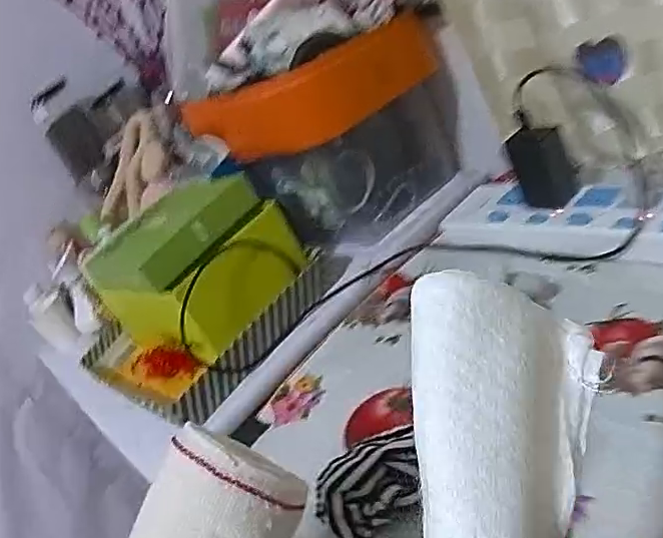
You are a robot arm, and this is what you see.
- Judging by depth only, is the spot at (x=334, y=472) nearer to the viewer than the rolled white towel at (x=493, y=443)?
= No.
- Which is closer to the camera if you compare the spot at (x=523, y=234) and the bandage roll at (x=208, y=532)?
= bandage roll at (x=208, y=532)
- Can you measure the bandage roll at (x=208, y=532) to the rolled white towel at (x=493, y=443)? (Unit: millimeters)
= 82
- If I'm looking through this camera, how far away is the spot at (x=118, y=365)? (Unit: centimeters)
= 74.9
